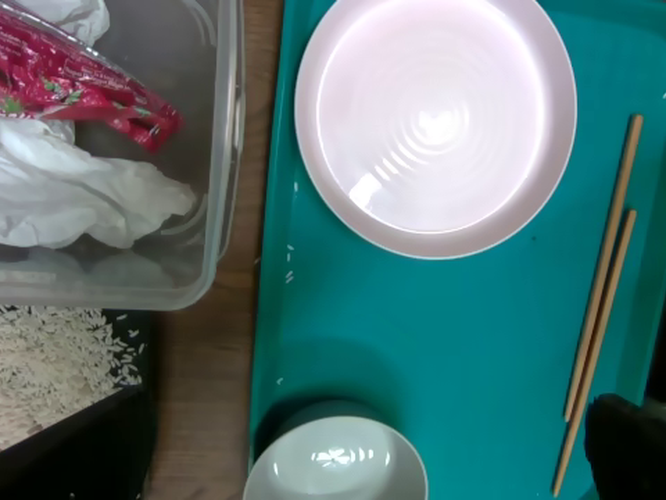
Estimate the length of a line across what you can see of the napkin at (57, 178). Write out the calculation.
Actual size ~ 6.9 cm
Edges: (48, 247), (66, 122)
Size in pixels = sqrt((66 - 48)**2 + (247 - 122)**2) = 126 px
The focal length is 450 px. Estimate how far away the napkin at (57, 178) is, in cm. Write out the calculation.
Depth = focal length * actual size / size in pixels = 450 * 6.9 / 126 = 24.6 cm
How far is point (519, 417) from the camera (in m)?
0.357
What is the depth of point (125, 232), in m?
0.269
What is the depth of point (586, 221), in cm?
33.8
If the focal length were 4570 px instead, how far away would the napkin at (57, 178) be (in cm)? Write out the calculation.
Depth = focal length * actual size / size in pixels = 4570 * 6.9 / 126 = 250.3 cm
